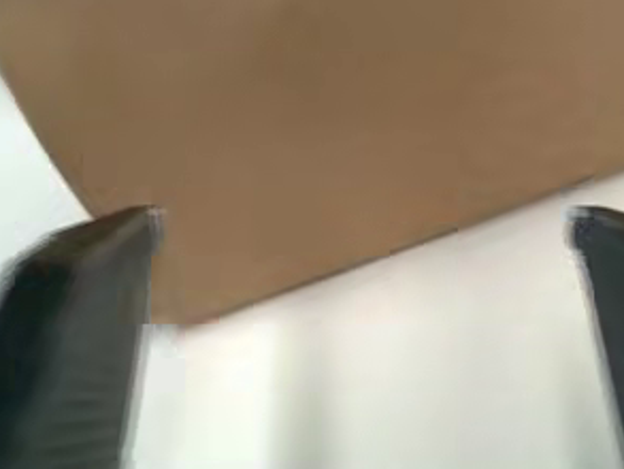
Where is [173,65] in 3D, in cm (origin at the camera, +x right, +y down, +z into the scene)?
(-2.6, -3.2, 15.6)

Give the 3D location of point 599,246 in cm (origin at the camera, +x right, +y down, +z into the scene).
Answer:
(3.3, 0.1, 9.9)

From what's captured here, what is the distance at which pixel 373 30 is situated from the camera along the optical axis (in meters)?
0.15

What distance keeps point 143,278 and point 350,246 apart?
3.65 inches

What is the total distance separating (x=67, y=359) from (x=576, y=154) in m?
0.12

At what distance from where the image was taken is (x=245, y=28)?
150mm

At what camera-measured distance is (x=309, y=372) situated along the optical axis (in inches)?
7.08

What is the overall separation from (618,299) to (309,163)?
0.292 ft

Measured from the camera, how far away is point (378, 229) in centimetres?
18.3

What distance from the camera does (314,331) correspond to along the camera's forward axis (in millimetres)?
185

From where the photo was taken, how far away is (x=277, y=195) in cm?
17.8

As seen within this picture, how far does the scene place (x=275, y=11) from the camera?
0.15 m

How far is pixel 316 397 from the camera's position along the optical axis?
0.577 ft

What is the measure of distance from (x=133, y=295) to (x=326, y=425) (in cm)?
8.6

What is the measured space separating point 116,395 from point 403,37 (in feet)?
0.29

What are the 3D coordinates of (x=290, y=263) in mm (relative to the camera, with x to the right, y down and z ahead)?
(-5, 6, 190)

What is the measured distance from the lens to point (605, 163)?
16.5 cm
